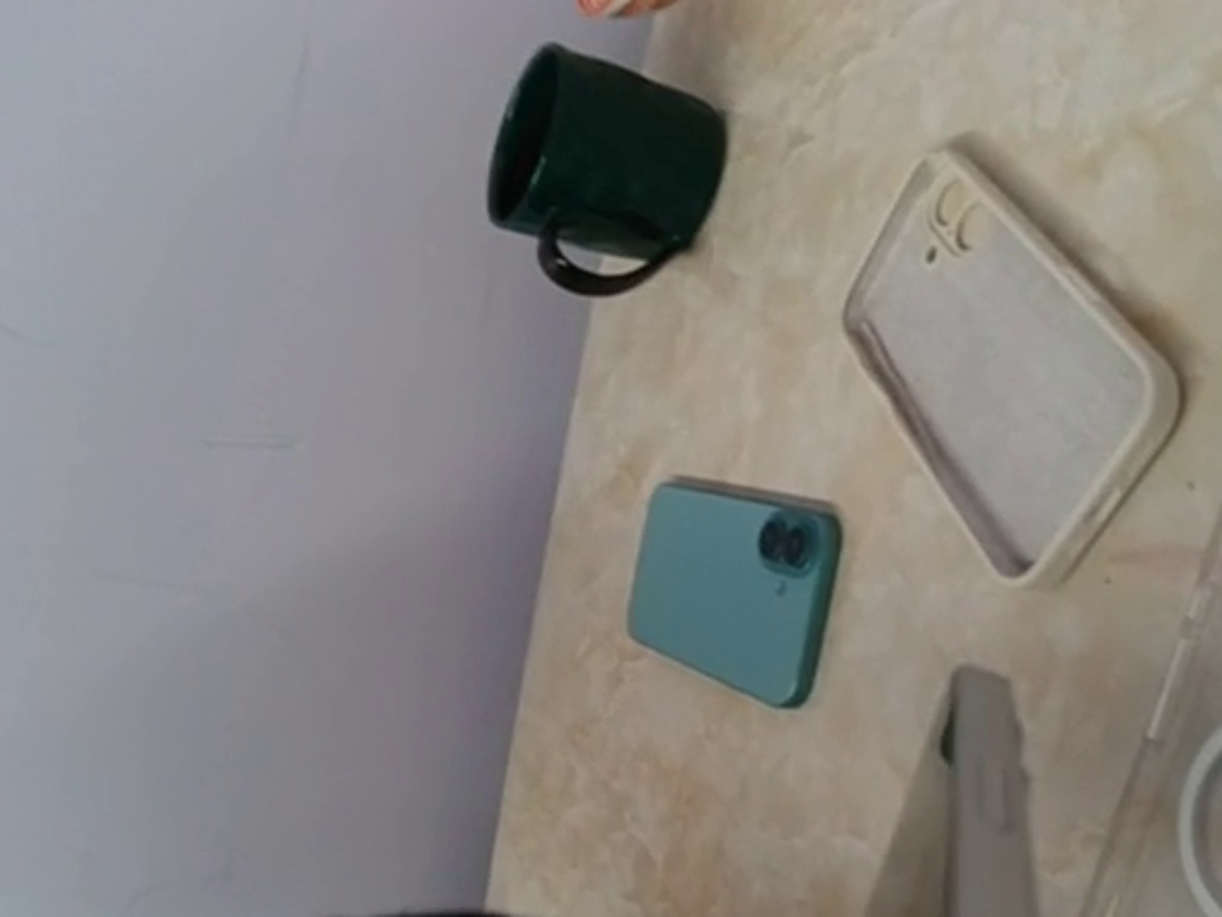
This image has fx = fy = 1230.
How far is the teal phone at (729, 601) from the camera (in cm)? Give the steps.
Actual size ≈ 7.2 cm
Edge pixels: (714, 678), (751, 493)
Size in the image = √((751 − 714)² + (678 − 493)²) = 189 px
Distance = focal length × actual size ÷ size in the image = 1230 × 7.2 ÷ 189 = 46.9 cm
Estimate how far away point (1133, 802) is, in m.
0.30
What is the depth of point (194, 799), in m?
0.64
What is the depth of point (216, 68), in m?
0.59
